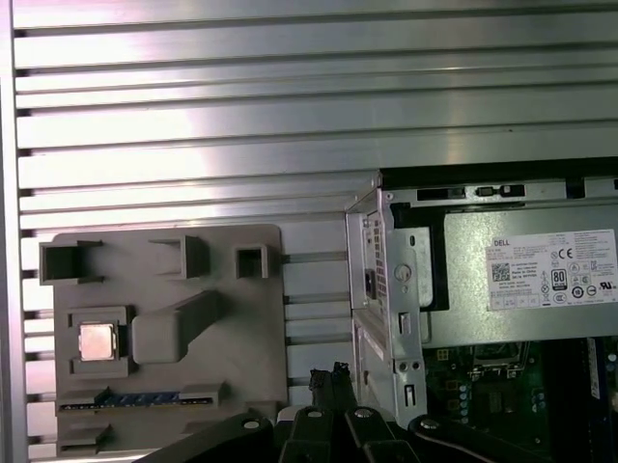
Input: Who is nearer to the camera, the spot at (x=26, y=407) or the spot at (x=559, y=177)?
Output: The spot at (x=559, y=177).
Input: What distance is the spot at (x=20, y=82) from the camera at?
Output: 37.6 centimetres.
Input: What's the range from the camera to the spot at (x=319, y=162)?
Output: 37.8 centimetres.
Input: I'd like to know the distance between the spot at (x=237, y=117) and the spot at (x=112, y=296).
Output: 21.2 centimetres.
